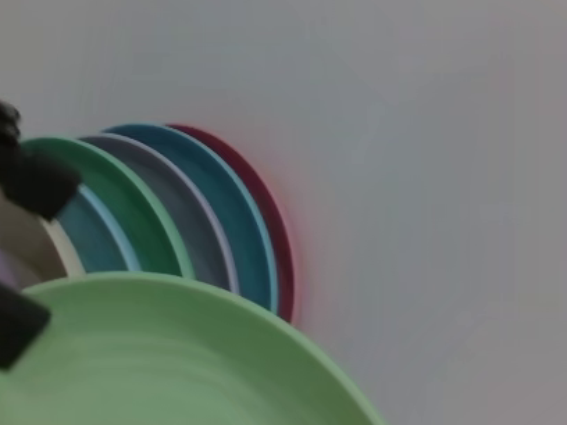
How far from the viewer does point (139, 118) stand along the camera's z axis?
0.547 m

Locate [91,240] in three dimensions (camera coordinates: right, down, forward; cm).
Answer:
(-8.9, 1.3, 38.6)

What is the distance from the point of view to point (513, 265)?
0.442 metres

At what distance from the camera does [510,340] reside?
44.8 centimetres

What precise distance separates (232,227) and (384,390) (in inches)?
5.05

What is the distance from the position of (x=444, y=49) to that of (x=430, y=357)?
0.167 metres

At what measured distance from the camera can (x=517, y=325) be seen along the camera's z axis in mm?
445

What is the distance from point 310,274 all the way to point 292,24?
0.482 ft

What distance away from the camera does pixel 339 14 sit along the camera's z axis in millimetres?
470

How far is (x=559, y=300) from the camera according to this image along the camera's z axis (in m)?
0.433

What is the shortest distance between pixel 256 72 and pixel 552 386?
236mm

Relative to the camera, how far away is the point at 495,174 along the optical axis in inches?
17.36

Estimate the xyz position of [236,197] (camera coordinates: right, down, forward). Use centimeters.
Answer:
(-2.6, -0.8, 47.3)

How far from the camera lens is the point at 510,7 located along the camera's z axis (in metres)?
0.427

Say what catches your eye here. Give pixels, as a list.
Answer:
- plate (138, 404)
